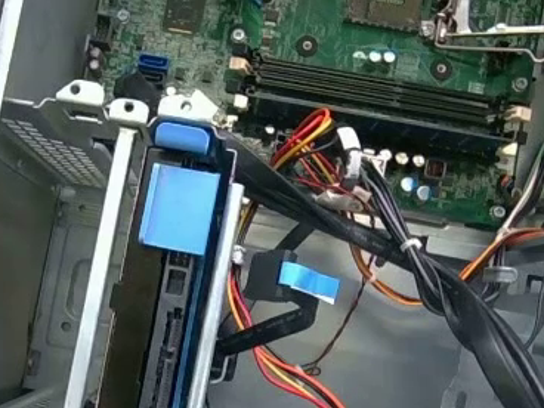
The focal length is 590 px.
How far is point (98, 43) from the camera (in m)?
0.321
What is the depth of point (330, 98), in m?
0.319
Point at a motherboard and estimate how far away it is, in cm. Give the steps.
Location: (278, 21)
Edges: (90, 76), (532, 76)
Size in the image = 532 - 90 = 442 px
Real size ≈ 24.3 cm
Depth = focal length * real size / size in the image = 590 * 24.3 / 442 = 32.4 cm
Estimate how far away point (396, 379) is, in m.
0.334
